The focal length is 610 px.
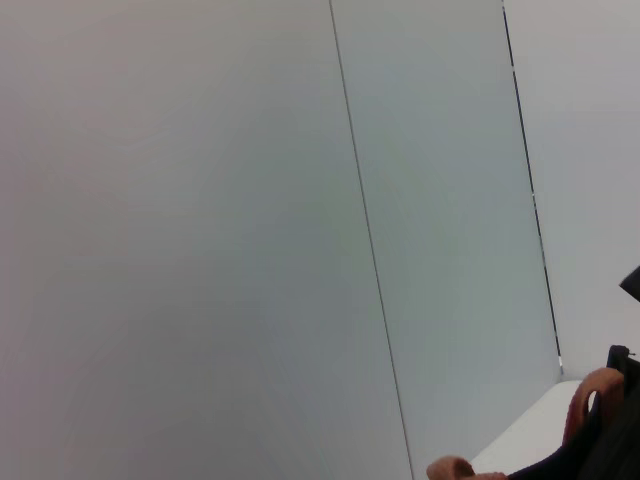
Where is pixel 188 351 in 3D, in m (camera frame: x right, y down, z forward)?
(-0.081, 0.071, 0.397)

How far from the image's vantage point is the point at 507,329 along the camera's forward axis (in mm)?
745

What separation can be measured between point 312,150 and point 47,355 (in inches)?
10.26

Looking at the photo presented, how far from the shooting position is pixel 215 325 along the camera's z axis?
41.5cm

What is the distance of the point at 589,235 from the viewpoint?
81.7 cm

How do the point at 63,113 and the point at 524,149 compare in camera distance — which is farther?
the point at 524,149

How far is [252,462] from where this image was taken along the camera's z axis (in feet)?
1.407

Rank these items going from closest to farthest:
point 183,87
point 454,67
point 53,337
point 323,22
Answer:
point 53,337
point 183,87
point 323,22
point 454,67

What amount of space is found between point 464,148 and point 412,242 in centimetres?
15.9

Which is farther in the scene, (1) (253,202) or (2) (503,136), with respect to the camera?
(2) (503,136)

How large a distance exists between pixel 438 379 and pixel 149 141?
15.21 inches

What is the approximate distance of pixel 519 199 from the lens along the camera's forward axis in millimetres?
795

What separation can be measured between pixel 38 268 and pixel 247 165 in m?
0.168

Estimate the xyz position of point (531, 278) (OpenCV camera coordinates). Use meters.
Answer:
(0.287, 0.047, 0.808)

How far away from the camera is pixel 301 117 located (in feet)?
1.619

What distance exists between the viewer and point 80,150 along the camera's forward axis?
353mm

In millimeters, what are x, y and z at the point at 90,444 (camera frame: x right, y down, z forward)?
(-125, 113, 345)

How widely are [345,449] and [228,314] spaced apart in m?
0.167

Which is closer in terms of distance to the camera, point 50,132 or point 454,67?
point 50,132

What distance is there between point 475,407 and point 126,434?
1.404 feet

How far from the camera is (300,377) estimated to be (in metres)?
0.471

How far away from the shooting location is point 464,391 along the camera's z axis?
65.7 cm

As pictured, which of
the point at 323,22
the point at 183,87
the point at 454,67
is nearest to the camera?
the point at 183,87
